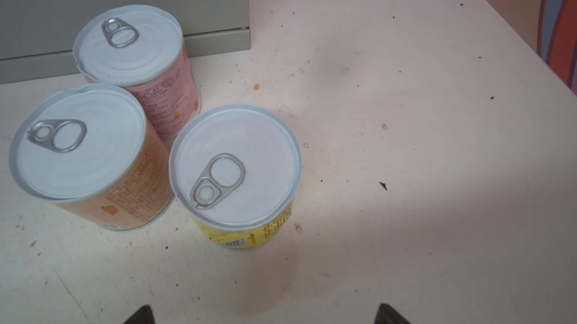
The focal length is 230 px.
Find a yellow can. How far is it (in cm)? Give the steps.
Position in the image: (236, 158)
Edges: (187, 209), (294, 136)
Span in the image = √((294 - 187)² + (209 - 136)²) = 130 px
Physical span ≈ 7.2 cm
Distance = focal length × physical span / span in the image = 230 × 7.2 / 130 = 12.7 cm
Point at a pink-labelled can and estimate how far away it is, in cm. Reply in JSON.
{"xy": [129, 52], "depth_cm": 16.4}
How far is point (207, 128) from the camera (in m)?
0.14
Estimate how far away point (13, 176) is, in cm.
12.6
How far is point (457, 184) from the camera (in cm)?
19.7
